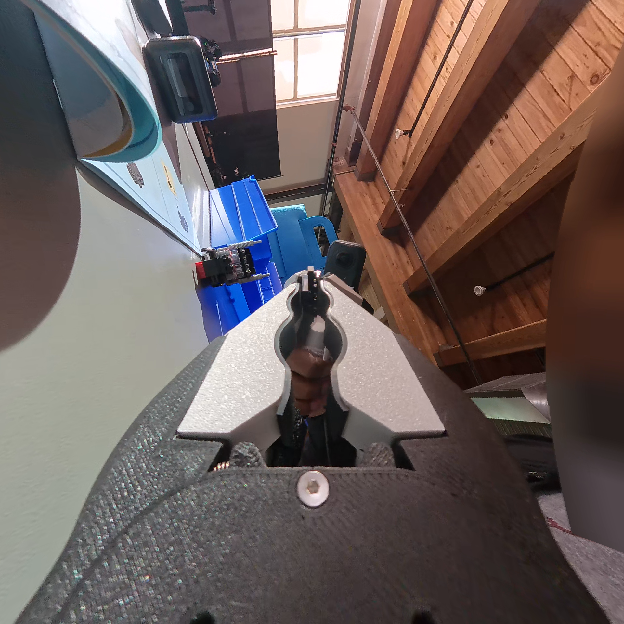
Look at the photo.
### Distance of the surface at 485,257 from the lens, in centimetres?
299 cm

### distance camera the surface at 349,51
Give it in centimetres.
332 cm

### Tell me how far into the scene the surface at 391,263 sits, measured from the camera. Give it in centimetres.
448 cm

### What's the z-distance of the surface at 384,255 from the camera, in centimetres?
452 cm

